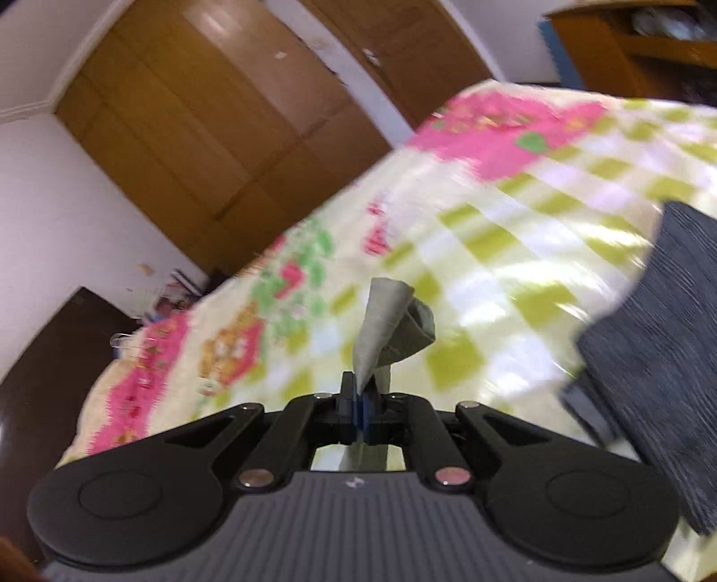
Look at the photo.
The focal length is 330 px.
What is the depth separation between the spot at pixel (460, 465) and the spot at pixel (208, 360), the farther of the two in cm? Roughly 80.2cm.
From this vantage point, how far off is the spot at pixel (385, 234) in cm? It's about 59.7cm away.
Report the depth value at the spot at pixel (192, 63). Report lengths in cm. I'd say 153.4cm.
